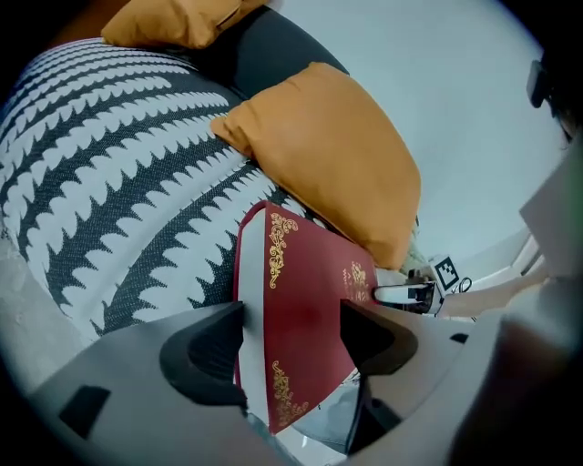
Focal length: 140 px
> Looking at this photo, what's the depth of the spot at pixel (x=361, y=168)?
21.8 cm
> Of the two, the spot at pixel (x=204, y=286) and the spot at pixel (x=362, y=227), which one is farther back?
the spot at pixel (x=362, y=227)
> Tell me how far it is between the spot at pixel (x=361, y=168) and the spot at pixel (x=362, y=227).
10.8 cm
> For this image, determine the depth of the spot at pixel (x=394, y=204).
27.0 cm
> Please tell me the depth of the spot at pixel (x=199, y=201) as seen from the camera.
11.6 cm
